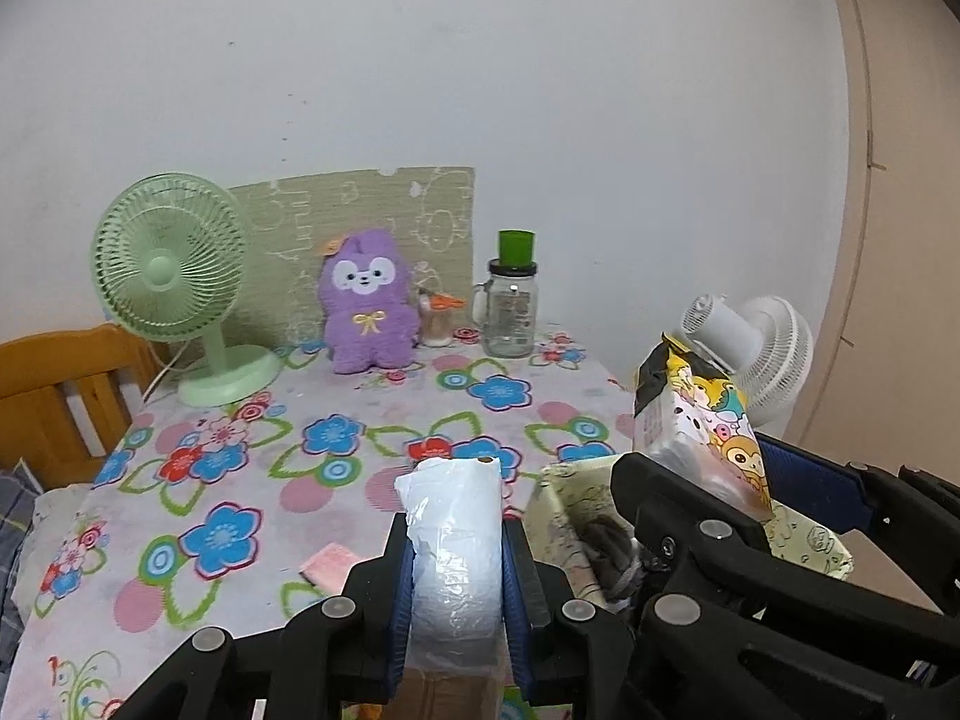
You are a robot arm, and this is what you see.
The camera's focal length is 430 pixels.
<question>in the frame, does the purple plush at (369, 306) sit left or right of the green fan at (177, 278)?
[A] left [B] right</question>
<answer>B</answer>
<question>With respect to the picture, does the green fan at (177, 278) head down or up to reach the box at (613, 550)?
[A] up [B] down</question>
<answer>B</answer>
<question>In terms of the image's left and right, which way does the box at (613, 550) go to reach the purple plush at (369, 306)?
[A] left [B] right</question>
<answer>A</answer>
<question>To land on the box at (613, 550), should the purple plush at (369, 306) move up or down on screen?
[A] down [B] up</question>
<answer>A</answer>
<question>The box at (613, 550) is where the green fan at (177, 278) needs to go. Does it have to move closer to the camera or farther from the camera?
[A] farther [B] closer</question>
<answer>B</answer>
